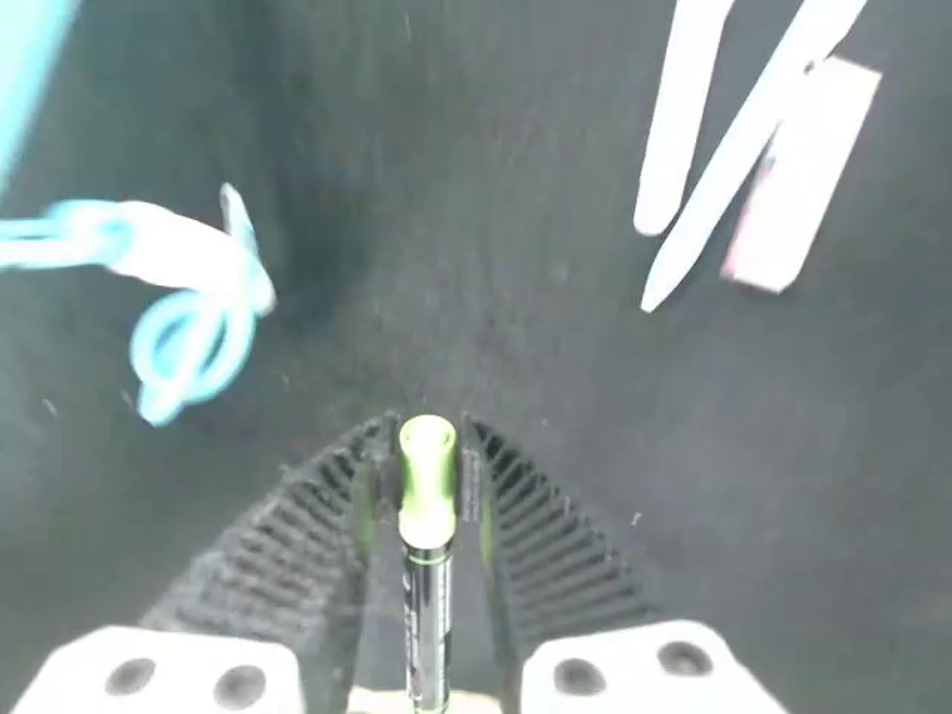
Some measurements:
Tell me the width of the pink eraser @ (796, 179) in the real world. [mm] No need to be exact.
Approx. 24 millimeters
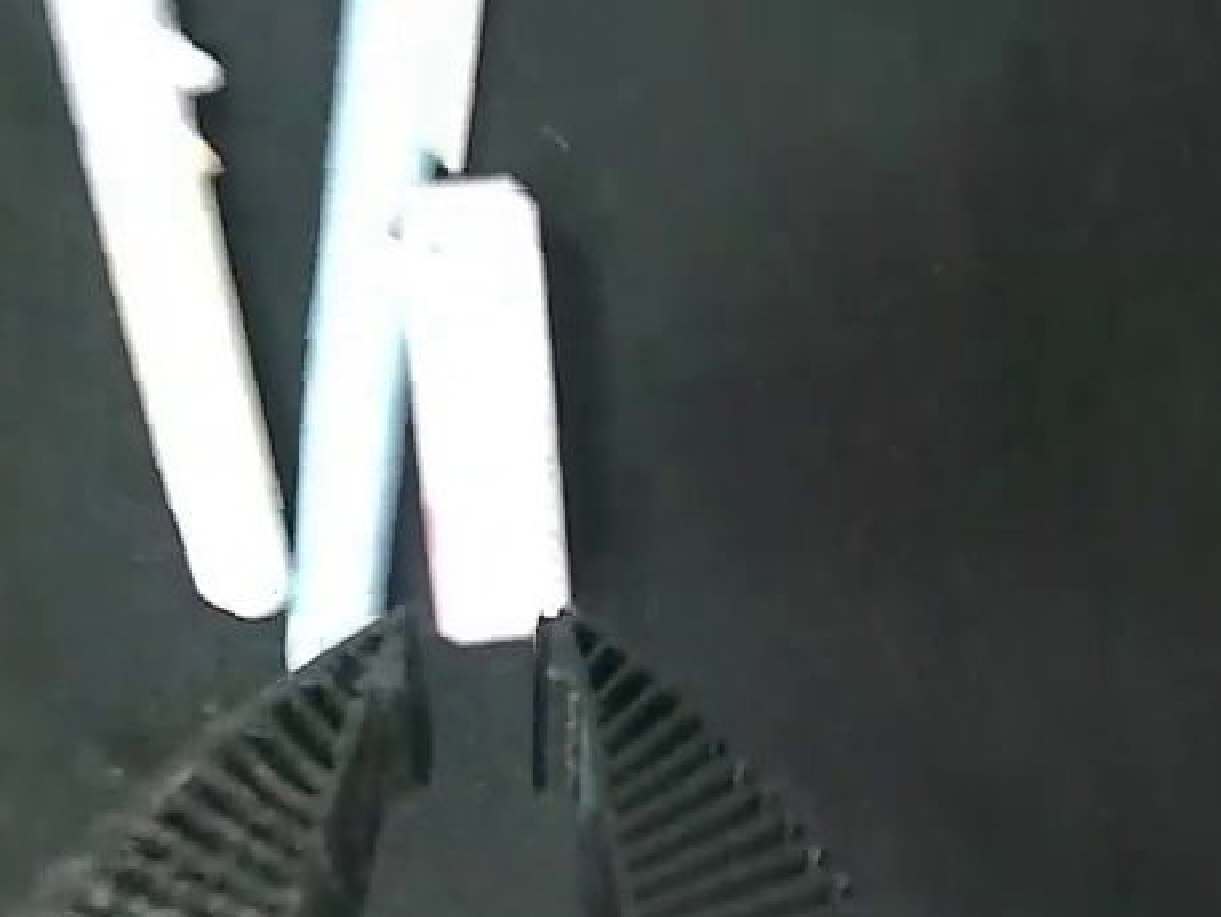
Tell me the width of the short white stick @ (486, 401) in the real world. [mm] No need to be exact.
Approx. 18 millimeters
